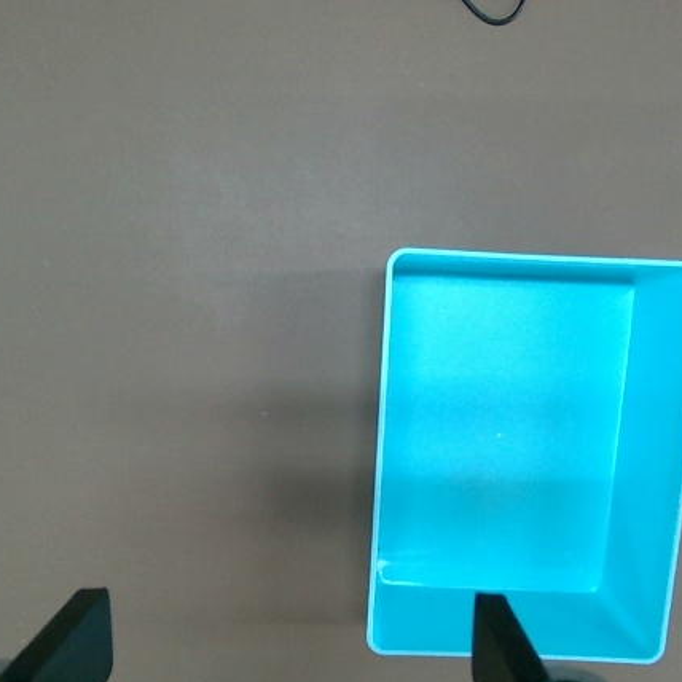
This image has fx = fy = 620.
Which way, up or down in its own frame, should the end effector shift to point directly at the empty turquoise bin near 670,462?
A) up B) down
B)
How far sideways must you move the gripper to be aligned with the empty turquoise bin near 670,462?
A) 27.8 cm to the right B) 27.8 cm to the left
A)
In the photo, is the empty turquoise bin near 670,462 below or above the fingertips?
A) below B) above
B)
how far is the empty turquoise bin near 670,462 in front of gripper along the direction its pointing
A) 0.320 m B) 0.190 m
A)
